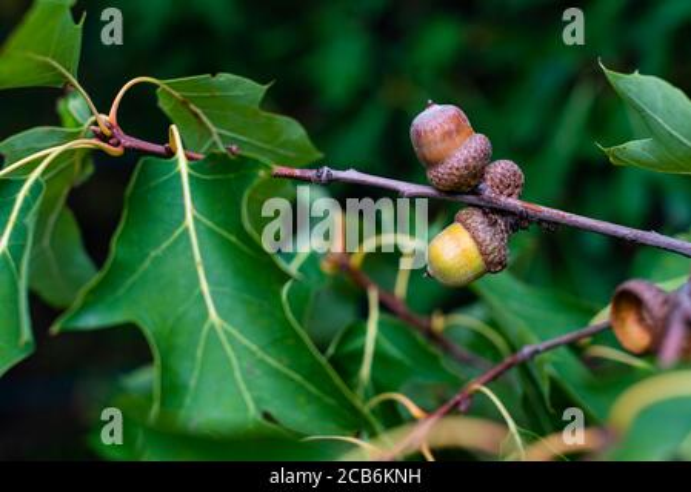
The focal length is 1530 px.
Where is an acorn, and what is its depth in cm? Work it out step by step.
Pixel: (450, 148)
Endpoints: (427, 108), (473, 186)
Apparent size = √((473 − 427)² + (186 − 108)²) = 91 px
Real size ≈ 2.1 cm
Distance = focal length × real size / apparent size = 1530 × 2.1 / 91 = 35.3 cm
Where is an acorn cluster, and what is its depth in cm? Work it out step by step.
Pixel: (465, 174)
Endpoints: (448, 105), (479, 277)
Apparent size = √((479 − 448)² + (277 − 105)²) = 175 px
Real size ≈ 4.1 cm
Distance = focal length × real size / apparent size = 1530 × 4.1 / 175 = 35.8 cm
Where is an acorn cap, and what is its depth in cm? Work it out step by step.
Pixel: (639, 315)
Endpoints: (639, 280), (639, 352)
Apparent size = 352 − 280 = 72 px
Real size ≈ 1.5 cm
Distance = focal length × real size / apparent size = 1530 × 1.5 / 72 = 31.9 cm
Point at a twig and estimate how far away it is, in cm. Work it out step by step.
Pixel: (493, 375)
Endpoints: (391, 457), (608, 322)
Apparent size = √((608 − 391)² + (457 − 322)²) = 256 px
Real size ≈ 6.3 cm
Distance = focal length × real size / apparent size = 1530 × 6.3 / 256 = 37.7 cm
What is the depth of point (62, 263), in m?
0.438
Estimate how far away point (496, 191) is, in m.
0.355
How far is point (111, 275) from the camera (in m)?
0.367
